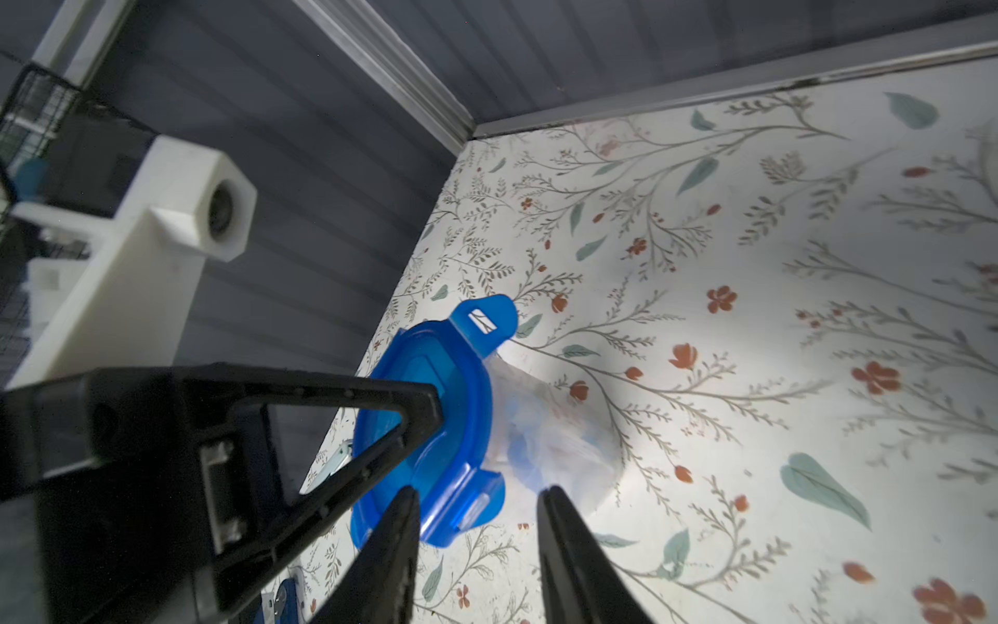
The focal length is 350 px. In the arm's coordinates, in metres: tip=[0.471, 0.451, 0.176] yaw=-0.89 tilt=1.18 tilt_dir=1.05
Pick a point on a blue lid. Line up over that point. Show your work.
Blue lid: pixel (434, 354)
Going straight down, the gripper lands at: (672, 531)
Offset right in the image: about -0.036 m
Offset up in the image: about 0.056 m
Image right, in the arm's axes = (cos(yaw), sin(yaw)) = (cos(-0.89), sin(-0.89)) = (0.629, -0.777)
Image up, in the arm's axes = (-sin(yaw), cos(yaw)) = (0.777, 0.629)
Move = offset right * image right + offset up * image up = -0.036 * (0.629, -0.777) + 0.056 * (0.777, 0.629) = (0.021, 0.063) m
New position = tip + move = (0.471, 0.451) + (0.021, 0.063) = (0.492, 0.514) m
Distance to move = sqrt(0.021^2 + 0.063^2) = 0.066 m
Lined up before the move (within 0.02 m)? 0.066 >= 0.02, so no
